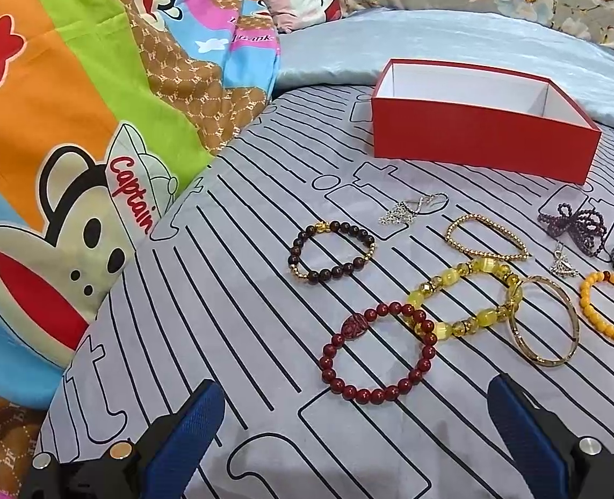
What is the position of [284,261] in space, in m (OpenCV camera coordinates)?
(-0.017, 0.009, 0.245)

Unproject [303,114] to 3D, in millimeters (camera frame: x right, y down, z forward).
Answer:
(-9, -189, 435)

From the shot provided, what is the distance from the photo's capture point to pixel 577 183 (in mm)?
252

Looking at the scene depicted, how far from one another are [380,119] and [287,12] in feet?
2.656

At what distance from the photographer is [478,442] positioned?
5.13 inches

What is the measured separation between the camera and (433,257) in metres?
0.222

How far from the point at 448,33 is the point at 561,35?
0.542 meters

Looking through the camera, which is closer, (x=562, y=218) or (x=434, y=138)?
(x=562, y=218)

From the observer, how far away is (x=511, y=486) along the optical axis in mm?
109

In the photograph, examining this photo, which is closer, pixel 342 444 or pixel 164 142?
pixel 342 444

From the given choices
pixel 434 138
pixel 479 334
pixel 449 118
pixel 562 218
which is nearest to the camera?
pixel 479 334

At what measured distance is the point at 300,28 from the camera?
0.856m

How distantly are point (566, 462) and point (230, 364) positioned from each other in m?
0.183

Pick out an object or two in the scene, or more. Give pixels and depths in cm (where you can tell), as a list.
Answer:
- gold bangle [547,321]
- dark red bead bracelet [377,351]
- yellow bead bracelet [466,299]
- striped bedsheet [246,278]: 24.0 cm
- open red box [482,133]: 26.2 cm

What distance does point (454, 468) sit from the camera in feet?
0.409

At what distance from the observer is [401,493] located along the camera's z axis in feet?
0.402

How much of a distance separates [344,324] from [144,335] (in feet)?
0.483

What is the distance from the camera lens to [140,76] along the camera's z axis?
347mm
